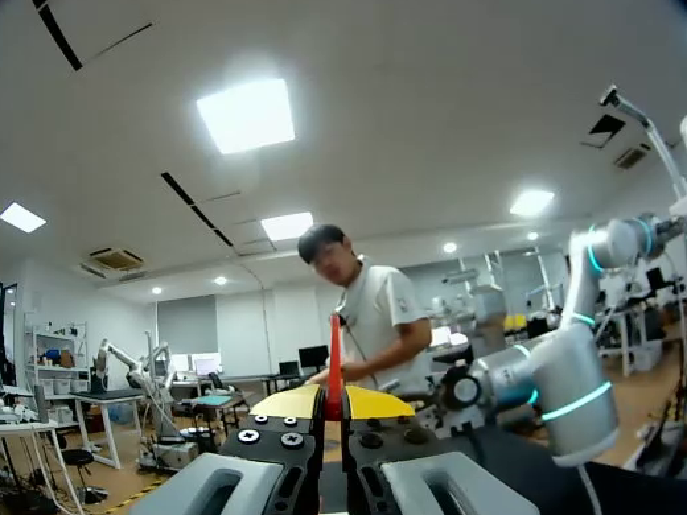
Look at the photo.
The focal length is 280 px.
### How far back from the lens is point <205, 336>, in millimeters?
Approx. 5128 mm

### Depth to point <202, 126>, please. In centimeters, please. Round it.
Approx. 165 cm

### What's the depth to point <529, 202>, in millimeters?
Approx. 3657 mm

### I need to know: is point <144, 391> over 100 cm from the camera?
Yes

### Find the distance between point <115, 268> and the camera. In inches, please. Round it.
Approx. 130 in

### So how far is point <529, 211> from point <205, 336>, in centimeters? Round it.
Approx. 660 cm

